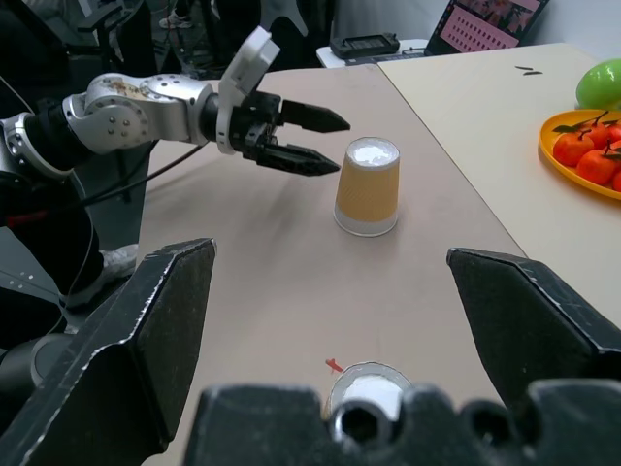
**dist the surface at [449, 240] to the surface at [441, 168]? Report lengths in m. A rough figure will do. Number only.**
0.13

**Quick one: the surface at [562, 362] or the surface at [216, 113], which is farther out from the camera?**
surface at [216, 113]

**hey which is further back, the surface at [596, 132] or the surface at [434, 103]**
surface at [434, 103]

**quick q: the surface at [449, 240] under 0.6 m from the cam? (yes/no)**
Yes.

**Please determine how far apart the surface at [596, 132] and the surface at [216, 113] are. Report lengths in m. A rough figure will do. Number only.**
0.46

**How far away does the surface at [441, 168] sit from the point where this was shot? Report lengths in m. A rough figure will do. Number only.**
0.49

**Measure how far the surface at [434, 103] and the surface at [562, 362] are from each other. Report lengths in m. A rough figure will do. Number only.**
0.61

